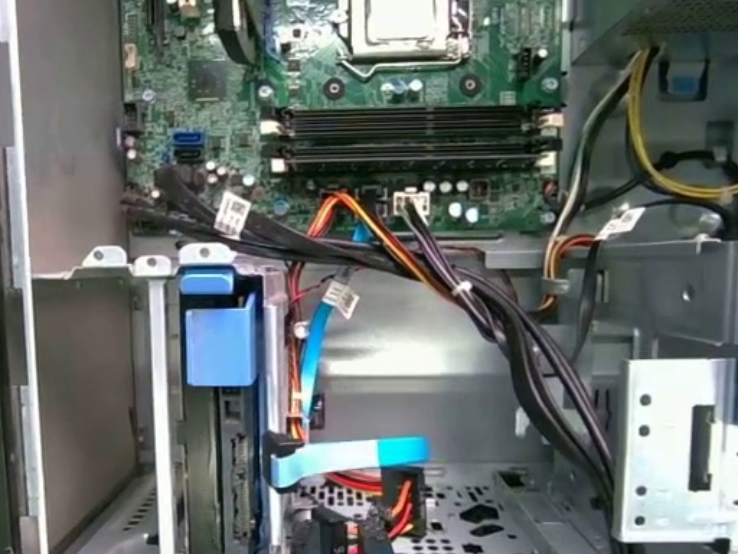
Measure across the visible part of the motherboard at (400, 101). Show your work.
Real span ≈ 24.3 cm
Edge pixels: (124, 101), (562, 101)
Apparent span = 562 - 124 = 438 px
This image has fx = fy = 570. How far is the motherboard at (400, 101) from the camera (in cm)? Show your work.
Depth = focal length * real span / apparent span = 570 * 24.3 / 438 = 31.6 cm
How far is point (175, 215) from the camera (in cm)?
27.6
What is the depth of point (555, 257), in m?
0.300
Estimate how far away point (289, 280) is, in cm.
27.6
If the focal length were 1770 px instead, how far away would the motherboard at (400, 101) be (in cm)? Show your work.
Depth = focal length * real span / apparent span = 1770 * 24.3 / 438 = 98.2 cm
